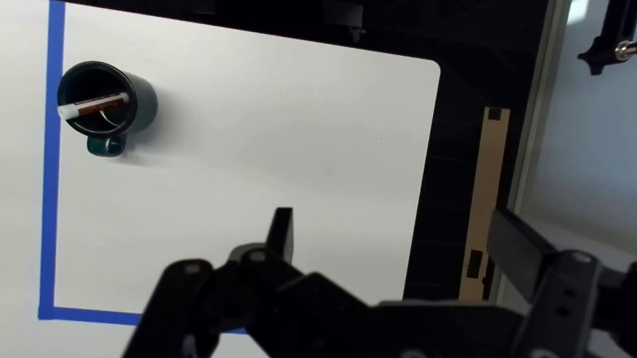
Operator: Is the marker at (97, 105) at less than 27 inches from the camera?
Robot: yes
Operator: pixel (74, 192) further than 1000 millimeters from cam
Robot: no
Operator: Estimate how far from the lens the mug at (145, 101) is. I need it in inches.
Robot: 21.0 inches
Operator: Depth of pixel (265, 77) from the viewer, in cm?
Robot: 59.8 centimeters
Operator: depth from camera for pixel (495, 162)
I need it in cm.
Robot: 147.3 centimeters
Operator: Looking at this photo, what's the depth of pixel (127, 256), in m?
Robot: 0.627 meters
